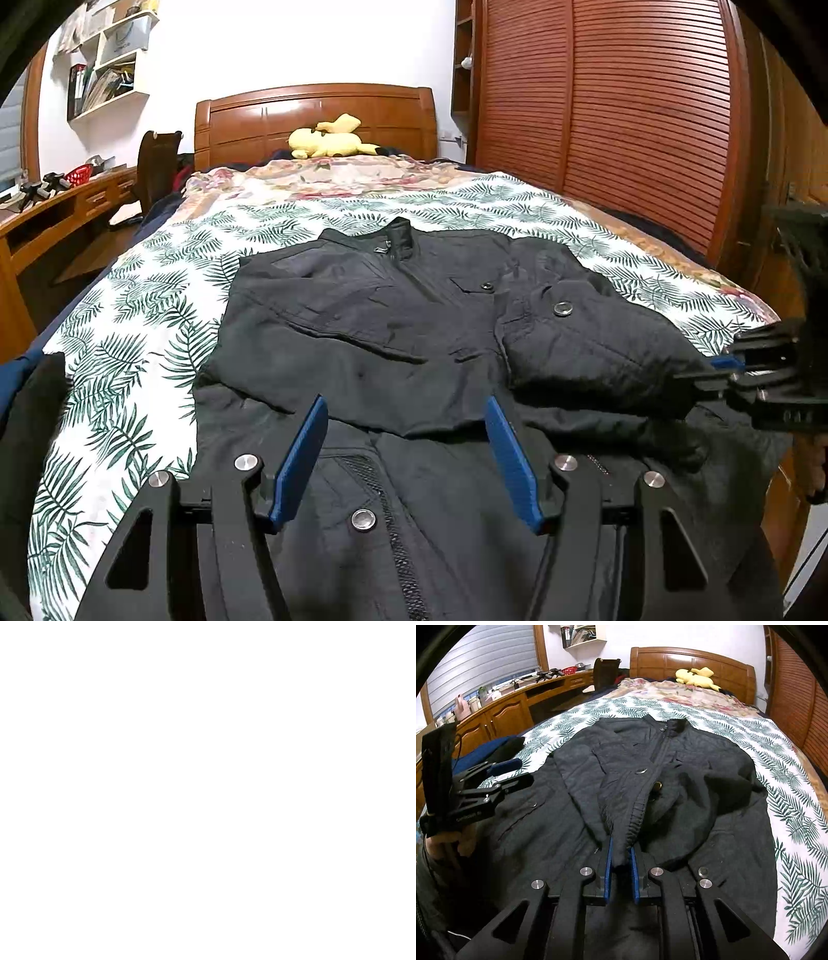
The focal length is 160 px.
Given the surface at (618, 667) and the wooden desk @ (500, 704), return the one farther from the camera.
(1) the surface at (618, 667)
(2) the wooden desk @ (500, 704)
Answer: 1
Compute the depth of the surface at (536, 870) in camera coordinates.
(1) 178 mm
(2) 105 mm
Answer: 1
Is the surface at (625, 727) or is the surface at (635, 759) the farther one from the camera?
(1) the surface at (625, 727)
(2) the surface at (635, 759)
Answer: 1
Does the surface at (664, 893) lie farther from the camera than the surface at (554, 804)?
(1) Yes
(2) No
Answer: 2
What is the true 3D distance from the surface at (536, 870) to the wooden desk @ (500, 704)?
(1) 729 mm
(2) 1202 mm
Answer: 2
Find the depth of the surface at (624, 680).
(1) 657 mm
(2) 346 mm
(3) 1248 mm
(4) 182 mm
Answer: 3
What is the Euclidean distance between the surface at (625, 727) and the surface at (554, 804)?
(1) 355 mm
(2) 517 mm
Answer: 1
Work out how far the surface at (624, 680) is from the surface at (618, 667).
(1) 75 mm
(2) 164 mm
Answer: 2
